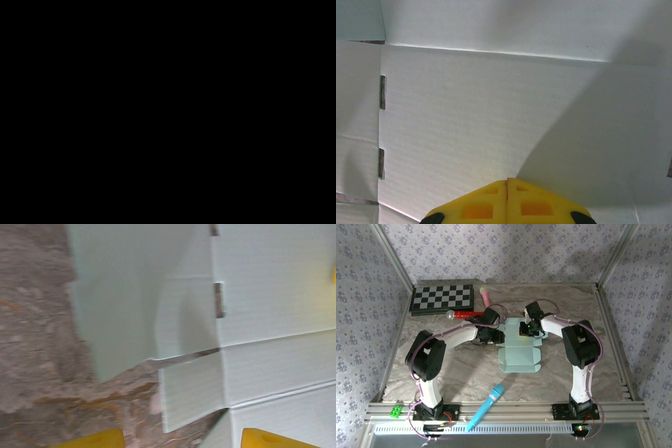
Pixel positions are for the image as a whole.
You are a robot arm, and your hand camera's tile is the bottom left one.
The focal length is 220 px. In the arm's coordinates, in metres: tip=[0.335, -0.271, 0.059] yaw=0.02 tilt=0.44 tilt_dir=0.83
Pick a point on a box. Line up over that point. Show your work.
Box: at (190, 391)
Spot straight below the gripper: (160, 408)
Gap right in the picture ≈ 0.019 m
Gap up in the picture ≈ 0.009 m
Picture right, in the arm's axes = (cos(yaw), sin(yaw)) = (cos(0.02), sin(0.02)) = (1.000, 0.020)
Picture up, in the arm's axes = (-sin(yaw), cos(yaw)) = (-0.020, 1.000)
Move = gap right × picture right + gap up × picture up = 0.019 × (1.000, 0.020) + 0.009 × (-0.020, 1.000) = (0.019, 0.009) m
New position = tip + move = (0.335, -0.271) + (0.019, 0.009) = (0.354, -0.262) m
Length of the move = √(0.019² + 0.009²) = 0.021 m
Lined up already (within 0.02 m)? 0.021 ≥ 0.02, so no
